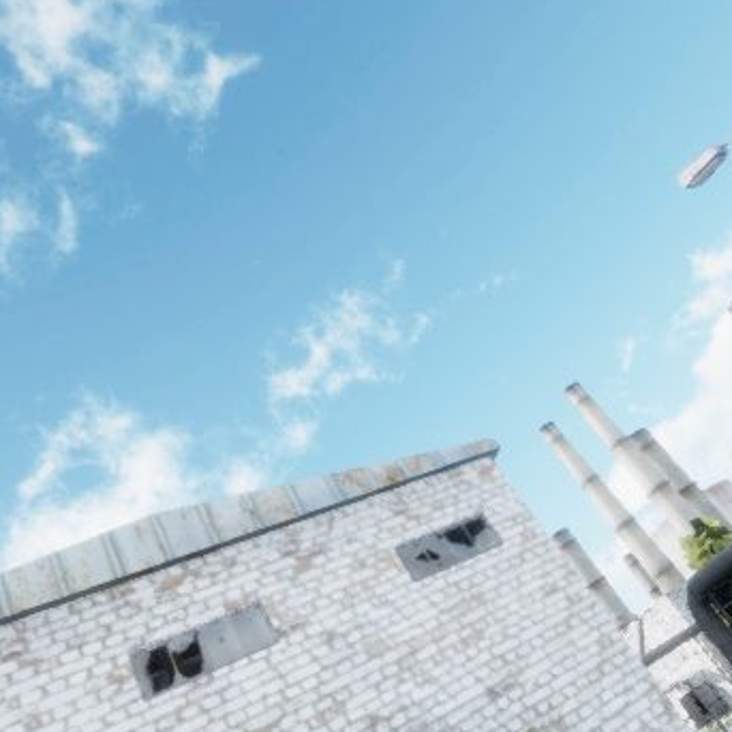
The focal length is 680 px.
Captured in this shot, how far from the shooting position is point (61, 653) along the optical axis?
13529 millimetres

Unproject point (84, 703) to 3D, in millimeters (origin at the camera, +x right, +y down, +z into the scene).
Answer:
(-5332, 6544, 12968)

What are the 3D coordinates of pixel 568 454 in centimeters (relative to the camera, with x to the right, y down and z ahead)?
(2369, 1087, 7741)

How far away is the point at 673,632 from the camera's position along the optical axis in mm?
44163

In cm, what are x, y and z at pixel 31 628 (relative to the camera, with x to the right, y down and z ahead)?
(-664, 536, 1377)

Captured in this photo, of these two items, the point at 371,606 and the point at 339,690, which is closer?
the point at 339,690

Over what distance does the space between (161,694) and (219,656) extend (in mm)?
9353

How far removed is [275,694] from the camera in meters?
13.7

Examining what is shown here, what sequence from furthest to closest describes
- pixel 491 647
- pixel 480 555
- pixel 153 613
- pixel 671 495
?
pixel 671 495 > pixel 480 555 > pixel 491 647 > pixel 153 613

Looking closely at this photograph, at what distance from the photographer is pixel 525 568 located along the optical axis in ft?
56.3

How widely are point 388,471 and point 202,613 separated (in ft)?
19.4

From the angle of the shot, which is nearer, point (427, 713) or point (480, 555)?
point (427, 713)

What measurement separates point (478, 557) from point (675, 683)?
116 feet

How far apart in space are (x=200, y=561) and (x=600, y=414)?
6424cm

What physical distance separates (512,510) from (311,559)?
5864mm

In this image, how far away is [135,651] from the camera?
13.9 meters

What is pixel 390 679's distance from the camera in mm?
14420

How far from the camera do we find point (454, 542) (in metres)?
21.7

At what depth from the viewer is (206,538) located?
15.6 m

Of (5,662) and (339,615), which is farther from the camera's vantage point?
(339,615)

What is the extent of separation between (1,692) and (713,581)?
16.6m

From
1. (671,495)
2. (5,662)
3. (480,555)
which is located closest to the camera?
(5,662)

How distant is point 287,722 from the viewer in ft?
44.0
